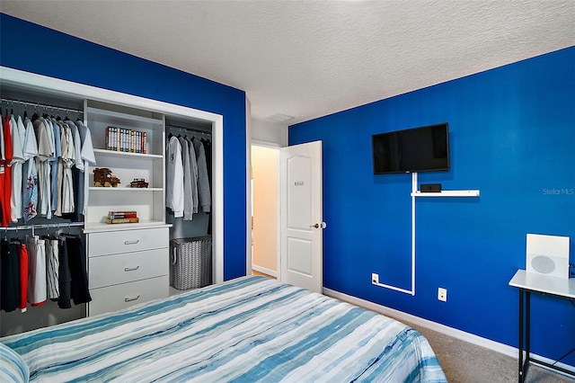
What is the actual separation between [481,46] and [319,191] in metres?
2.16

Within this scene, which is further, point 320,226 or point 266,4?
point 320,226

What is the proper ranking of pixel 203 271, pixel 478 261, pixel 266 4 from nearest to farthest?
pixel 266 4 → pixel 478 261 → pixel 203 271

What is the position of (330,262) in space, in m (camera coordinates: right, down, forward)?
(0.60, 0.99, 3.79)

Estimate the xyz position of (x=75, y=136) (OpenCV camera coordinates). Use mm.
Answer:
(-1647, -428, 2100)

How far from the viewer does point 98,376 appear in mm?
1023

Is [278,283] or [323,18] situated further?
[278,283]

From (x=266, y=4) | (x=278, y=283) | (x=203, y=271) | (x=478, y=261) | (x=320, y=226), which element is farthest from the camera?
(x=320, y=226)

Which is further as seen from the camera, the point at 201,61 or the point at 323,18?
the point at 201,61

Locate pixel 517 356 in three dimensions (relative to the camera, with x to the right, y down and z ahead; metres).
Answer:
(1.94, 1.39, 2.28)

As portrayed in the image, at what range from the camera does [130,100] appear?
219 centimetres

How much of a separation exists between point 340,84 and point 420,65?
0.73 m

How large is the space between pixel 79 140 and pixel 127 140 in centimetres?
45

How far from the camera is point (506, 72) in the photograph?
7.62 ft

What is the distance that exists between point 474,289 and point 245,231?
2.28 meters

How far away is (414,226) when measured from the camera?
2.91m

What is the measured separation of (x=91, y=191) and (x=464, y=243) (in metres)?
3.57

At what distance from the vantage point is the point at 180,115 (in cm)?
250

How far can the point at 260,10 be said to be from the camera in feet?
5.30

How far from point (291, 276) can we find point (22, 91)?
3.50 meters

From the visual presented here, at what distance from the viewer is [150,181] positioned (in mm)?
2891

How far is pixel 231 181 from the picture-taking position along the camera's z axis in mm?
2834

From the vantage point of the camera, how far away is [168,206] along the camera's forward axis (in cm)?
280
